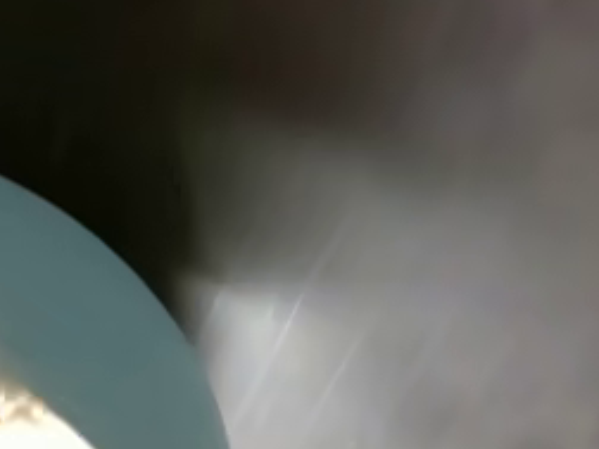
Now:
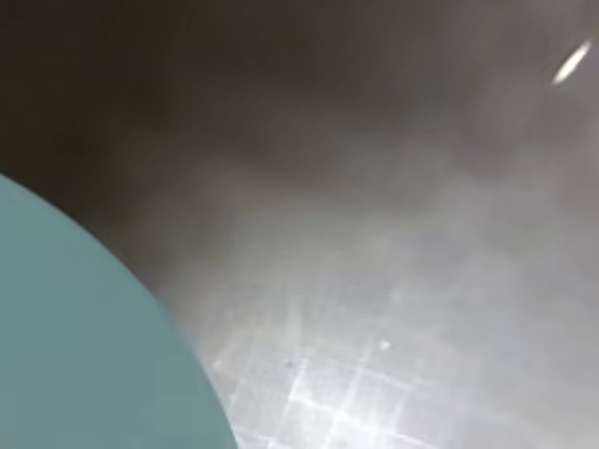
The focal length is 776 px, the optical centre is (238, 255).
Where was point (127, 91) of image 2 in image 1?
out of view
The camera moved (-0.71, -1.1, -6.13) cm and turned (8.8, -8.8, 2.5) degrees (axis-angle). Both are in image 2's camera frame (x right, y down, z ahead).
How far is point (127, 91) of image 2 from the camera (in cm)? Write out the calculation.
Match in image 1: out of view, so can't triangulate
Depth: about 17.1 cm
